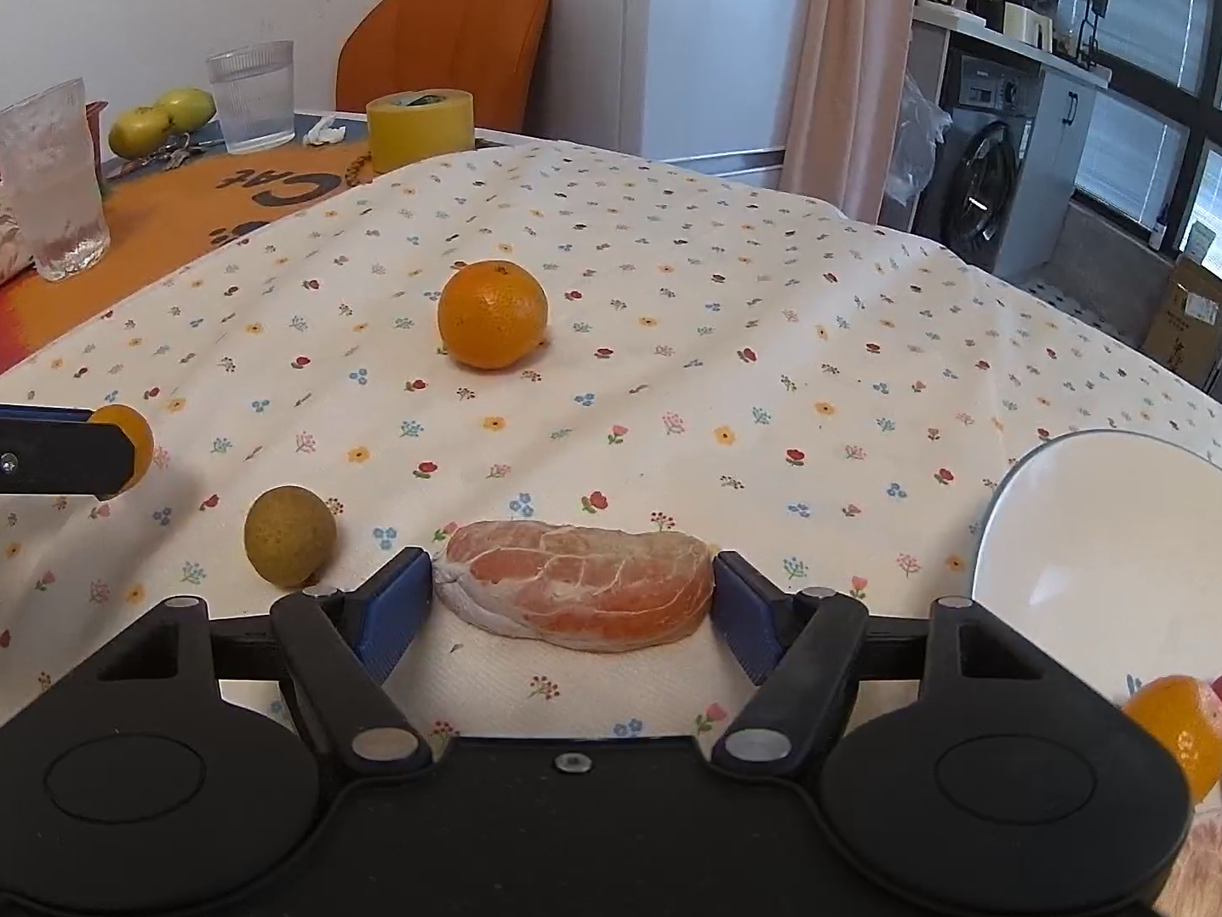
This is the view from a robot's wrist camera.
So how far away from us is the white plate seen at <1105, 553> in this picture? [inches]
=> 5.7 in
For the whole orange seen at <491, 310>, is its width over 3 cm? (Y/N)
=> Y
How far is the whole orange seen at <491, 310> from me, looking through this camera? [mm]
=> 222 mm
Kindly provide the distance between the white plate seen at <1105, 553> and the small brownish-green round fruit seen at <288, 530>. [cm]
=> 24.6 cm
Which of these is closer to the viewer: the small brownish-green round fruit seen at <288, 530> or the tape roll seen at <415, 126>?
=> the small brownish-green round fruit
